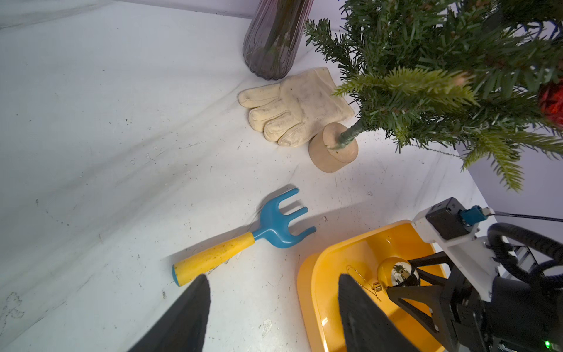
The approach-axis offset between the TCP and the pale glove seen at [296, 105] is 34.6 cm.
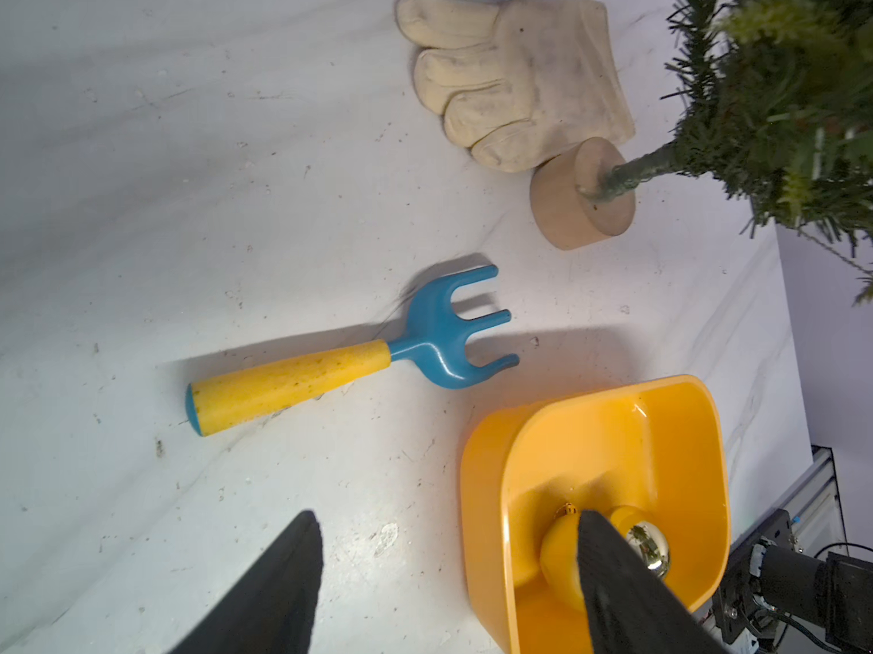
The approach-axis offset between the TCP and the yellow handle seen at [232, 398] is 8.7 cm.
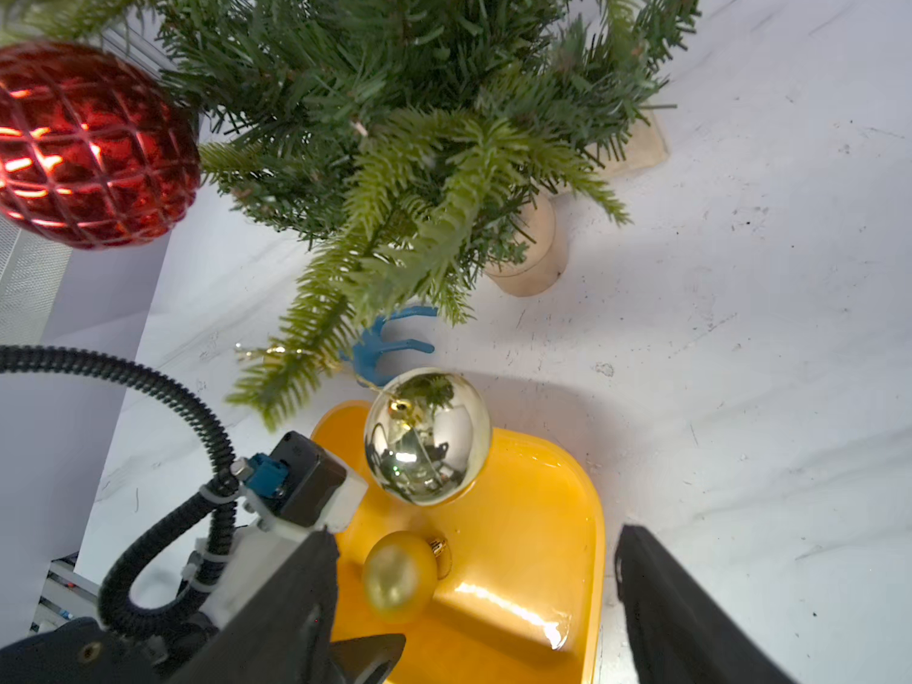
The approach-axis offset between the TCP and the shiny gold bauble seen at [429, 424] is 8.4 cm.
